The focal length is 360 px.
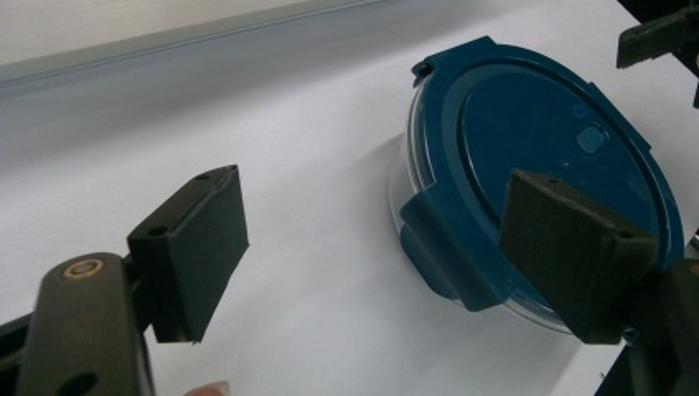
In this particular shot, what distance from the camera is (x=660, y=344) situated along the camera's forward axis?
62mm

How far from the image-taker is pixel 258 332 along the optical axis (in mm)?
157

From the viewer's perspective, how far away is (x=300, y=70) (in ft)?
0.754

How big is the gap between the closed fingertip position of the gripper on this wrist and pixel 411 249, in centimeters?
8.8

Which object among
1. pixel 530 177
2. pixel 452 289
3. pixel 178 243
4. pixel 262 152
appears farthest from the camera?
pixel 262 152

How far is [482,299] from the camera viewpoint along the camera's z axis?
5.10 inches

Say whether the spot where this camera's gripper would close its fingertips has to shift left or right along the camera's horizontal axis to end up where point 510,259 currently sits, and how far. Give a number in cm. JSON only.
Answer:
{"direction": "right", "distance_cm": 3.5}

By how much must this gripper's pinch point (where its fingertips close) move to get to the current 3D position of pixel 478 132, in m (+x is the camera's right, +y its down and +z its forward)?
(0.046, -0.035, 0.042)

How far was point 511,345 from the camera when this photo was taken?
0.648 ft

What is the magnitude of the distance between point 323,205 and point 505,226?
0.110m

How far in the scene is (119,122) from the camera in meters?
0.176

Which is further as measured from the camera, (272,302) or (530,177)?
(272,302)

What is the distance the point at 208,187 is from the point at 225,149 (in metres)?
0.108

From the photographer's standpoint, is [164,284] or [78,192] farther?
[78,192]

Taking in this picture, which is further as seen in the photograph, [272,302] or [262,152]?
[262,152]

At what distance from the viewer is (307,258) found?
0.180 meters

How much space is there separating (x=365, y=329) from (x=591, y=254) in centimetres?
12.1

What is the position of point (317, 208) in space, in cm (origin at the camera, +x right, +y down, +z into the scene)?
(-1.6, 0.6, 19.3)

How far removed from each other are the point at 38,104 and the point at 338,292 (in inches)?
6.63

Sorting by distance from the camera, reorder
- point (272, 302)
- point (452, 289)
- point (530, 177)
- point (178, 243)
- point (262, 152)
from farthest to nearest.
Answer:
point (262, 152) > point (272, 302) > point (452, 289) > point (530, 177) > point (178, 243)

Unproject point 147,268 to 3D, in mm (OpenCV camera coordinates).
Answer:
(-40, 14, 70)

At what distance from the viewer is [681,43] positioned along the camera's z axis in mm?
236

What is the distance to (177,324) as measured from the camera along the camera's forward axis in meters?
0.074

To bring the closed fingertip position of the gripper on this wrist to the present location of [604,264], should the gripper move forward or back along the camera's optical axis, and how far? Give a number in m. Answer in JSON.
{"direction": "back", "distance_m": 0.042}

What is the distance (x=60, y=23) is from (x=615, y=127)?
0.290 meters

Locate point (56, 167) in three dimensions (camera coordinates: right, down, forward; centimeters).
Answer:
(-13.0, -1.3, 15.8)

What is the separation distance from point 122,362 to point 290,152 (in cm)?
16.2
